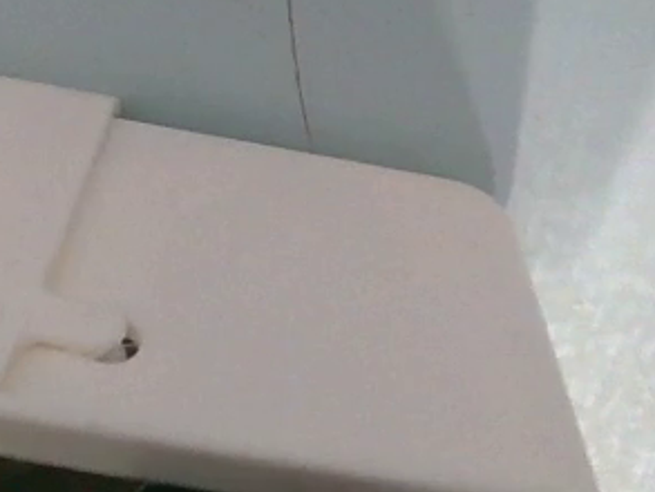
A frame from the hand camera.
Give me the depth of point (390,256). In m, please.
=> 0.118 metres
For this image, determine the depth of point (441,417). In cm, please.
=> 9.6 centimetres
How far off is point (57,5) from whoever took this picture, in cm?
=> 12.6 centimetres
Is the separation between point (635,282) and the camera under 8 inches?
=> Yes
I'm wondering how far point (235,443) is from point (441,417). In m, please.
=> 0.022 metres
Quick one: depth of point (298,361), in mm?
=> 98 millimetres
